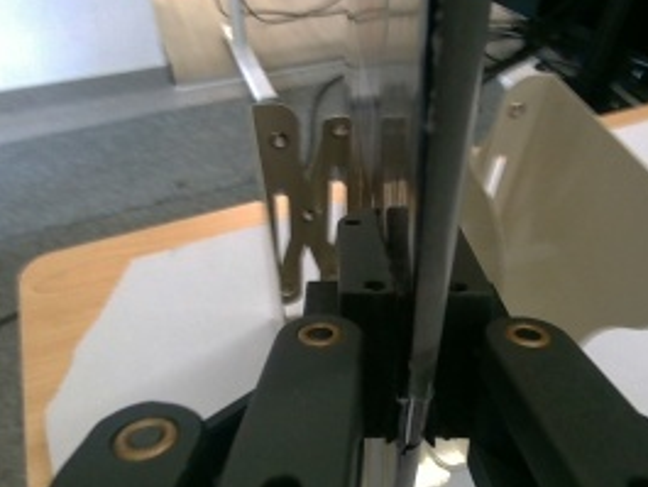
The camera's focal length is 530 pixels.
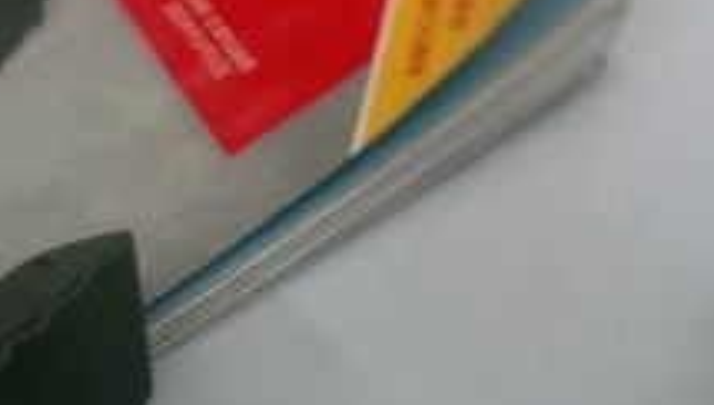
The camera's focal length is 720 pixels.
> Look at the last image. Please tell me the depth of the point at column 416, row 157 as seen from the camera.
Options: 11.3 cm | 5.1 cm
11.3 cm
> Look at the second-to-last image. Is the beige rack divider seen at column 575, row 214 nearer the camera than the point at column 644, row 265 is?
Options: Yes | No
No
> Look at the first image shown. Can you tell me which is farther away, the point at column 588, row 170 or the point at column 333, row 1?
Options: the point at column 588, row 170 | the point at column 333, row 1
the point at column 333, row 1
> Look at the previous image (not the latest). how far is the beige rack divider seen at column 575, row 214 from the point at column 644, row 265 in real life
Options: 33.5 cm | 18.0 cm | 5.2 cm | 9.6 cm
5.2 cm
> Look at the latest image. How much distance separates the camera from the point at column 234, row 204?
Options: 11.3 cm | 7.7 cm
11.3 cm
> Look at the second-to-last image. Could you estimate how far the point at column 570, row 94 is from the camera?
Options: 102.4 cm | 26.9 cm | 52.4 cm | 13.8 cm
26.9 cm
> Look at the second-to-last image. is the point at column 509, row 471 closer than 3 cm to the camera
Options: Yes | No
No
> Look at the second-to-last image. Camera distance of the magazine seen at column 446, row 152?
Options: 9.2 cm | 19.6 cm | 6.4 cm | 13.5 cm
6.4 cm
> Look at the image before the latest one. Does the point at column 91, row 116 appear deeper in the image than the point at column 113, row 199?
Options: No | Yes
Yes
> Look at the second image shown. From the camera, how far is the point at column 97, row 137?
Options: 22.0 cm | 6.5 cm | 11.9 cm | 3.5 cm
11.9 cm
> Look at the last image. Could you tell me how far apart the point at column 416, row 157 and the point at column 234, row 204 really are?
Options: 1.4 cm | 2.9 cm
2.9 cm
